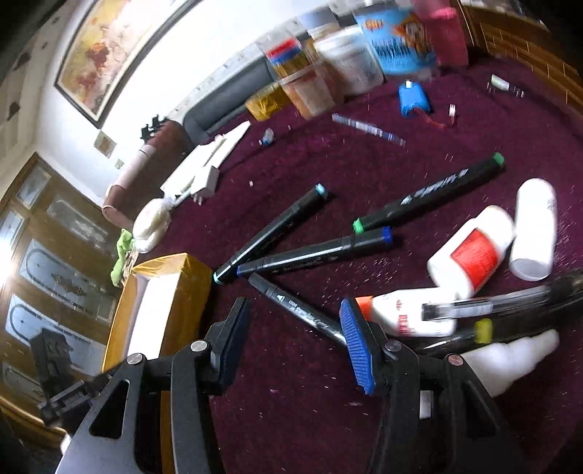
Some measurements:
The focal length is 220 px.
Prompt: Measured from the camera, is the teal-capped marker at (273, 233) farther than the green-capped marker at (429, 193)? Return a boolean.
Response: true

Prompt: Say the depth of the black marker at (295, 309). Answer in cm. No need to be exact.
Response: approx. 16 cm

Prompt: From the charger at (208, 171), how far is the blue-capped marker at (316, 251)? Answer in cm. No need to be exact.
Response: approx. 31 cm

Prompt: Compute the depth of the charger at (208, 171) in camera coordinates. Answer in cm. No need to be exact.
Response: approx. 38 cm

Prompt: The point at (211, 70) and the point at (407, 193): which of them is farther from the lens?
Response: the point at (211, 70)

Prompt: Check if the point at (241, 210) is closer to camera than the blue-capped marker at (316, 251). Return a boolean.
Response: false

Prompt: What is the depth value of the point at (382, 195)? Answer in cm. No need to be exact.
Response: approx. 18 cm

